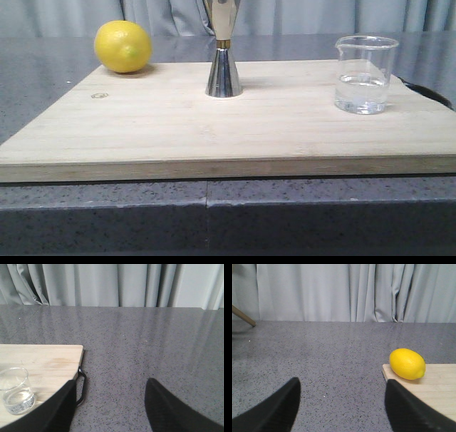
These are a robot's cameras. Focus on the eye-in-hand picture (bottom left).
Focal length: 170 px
jaw tip to the black handle seen at 80,387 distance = 9.7 in.
